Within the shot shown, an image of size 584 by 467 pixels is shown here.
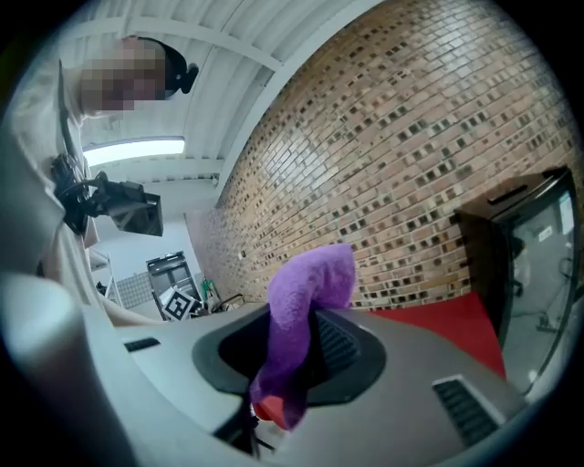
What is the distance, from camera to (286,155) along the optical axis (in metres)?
1.036

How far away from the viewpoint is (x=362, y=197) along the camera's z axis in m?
0.732

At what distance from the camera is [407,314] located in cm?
42.3

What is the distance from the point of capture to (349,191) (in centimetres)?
77.5

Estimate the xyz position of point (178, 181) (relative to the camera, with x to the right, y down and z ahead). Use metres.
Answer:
(-1.828, -0.801, 1.789)

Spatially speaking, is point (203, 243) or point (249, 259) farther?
point (203, 243)

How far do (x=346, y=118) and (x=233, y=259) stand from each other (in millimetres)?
2428

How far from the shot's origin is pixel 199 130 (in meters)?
1.295

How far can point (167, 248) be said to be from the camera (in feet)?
14.902

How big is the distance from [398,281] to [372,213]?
0.438 metres

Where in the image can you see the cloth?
(306, 309)

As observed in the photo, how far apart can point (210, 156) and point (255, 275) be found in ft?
6.360

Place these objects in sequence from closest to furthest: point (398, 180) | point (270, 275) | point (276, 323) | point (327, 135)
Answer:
point (276, 323) → point (398, 180) → point (327, 135) → point (270, 275)

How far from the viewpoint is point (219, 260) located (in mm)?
2944

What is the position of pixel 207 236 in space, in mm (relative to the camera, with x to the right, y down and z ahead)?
(-2180, 144, 3265)

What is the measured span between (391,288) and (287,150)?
48.63 inches

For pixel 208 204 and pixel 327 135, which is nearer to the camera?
pixel 327 135

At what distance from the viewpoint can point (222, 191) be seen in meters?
2.038
